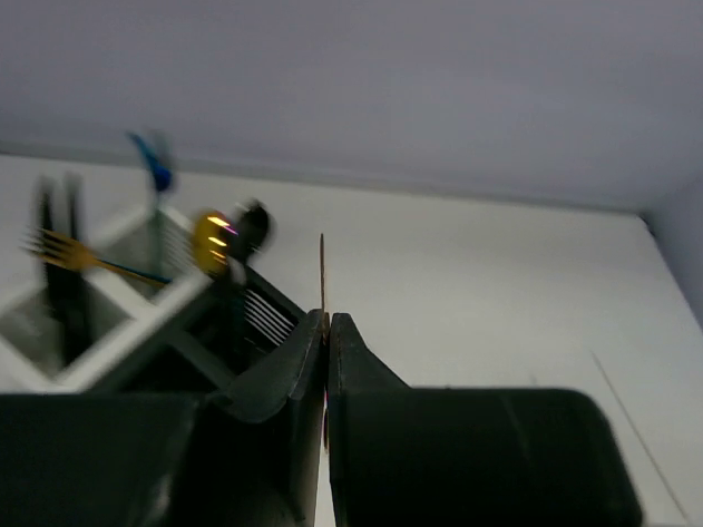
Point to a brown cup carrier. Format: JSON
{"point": null}
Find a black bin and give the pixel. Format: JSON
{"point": [234, 322]}
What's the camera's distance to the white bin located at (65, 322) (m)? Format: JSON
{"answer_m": 0.365}
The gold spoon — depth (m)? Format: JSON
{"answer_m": 0.353}
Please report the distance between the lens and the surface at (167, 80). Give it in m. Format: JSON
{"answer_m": 0.522}
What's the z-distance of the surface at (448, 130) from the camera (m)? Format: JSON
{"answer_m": 0.660}
